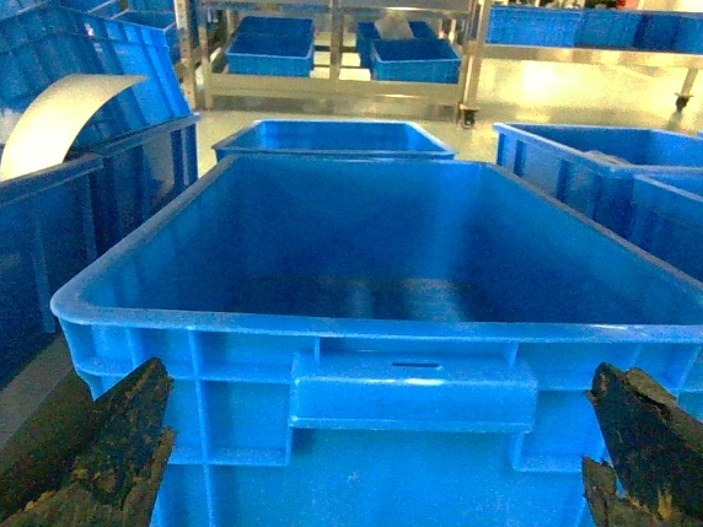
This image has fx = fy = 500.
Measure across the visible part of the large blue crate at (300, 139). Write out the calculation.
Physical size ≈ 32.5 cm
Opposite edges: (223, 140), (438, 139)
Size in pixels = √((438 - 223)² + (140 - 139)²) = 215 px
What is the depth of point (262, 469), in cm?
23.6
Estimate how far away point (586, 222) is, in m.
0.361
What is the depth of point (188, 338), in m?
0.199
